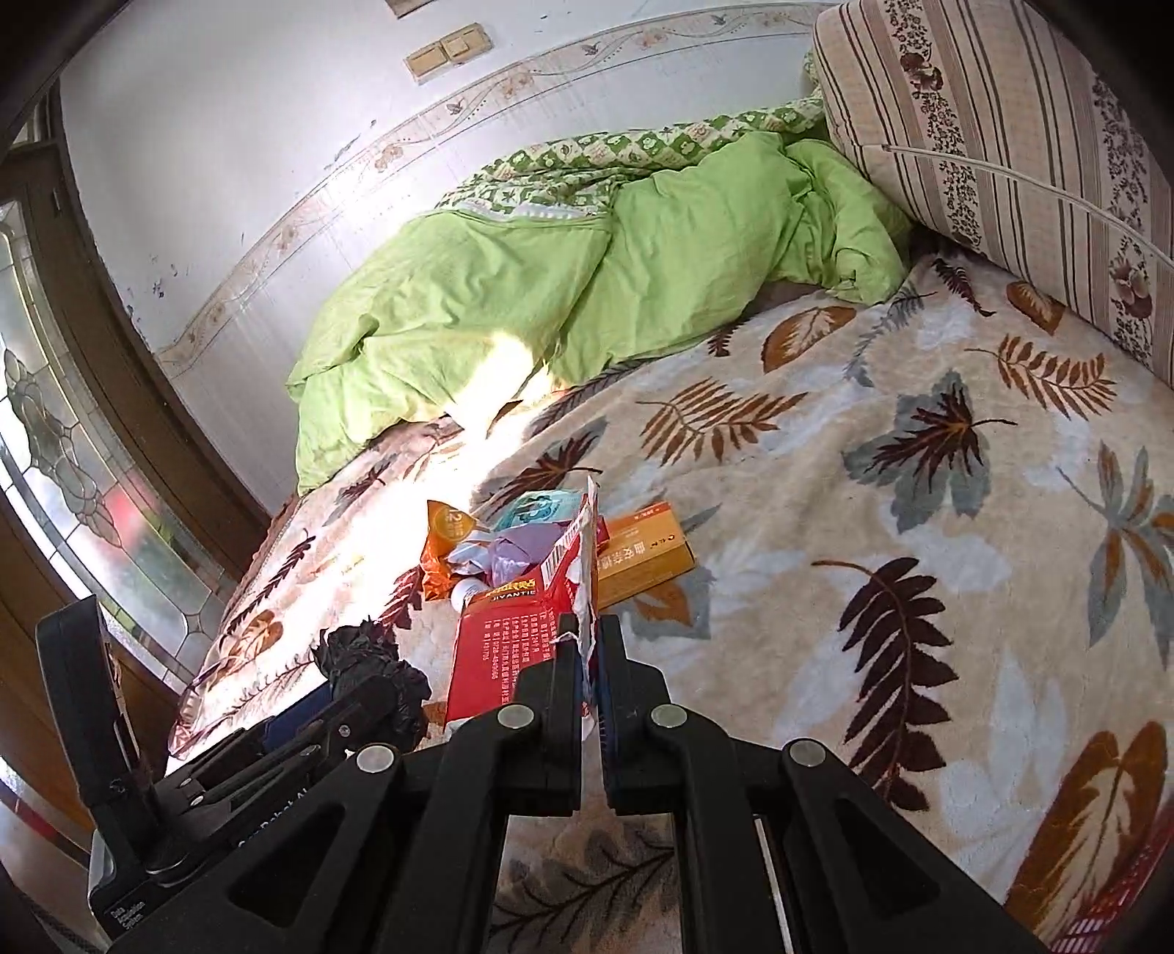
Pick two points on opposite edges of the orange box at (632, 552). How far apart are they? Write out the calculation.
True size ≈ 5.1 cm
Opposite edges: (618, 519), (648, 588)
Size in pixels = √((648 - 618)² + (588 - 519)²) = 75 px
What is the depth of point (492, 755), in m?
0.067
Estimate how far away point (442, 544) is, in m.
0.321
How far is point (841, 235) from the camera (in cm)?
41.3
